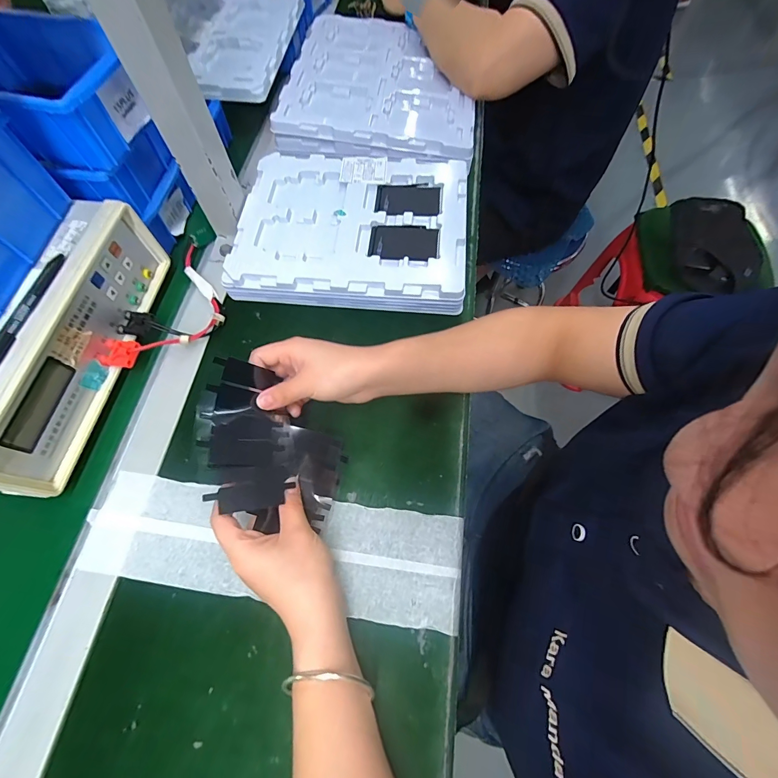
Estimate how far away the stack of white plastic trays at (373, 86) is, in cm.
56.1
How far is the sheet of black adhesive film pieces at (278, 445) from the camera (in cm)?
31.9
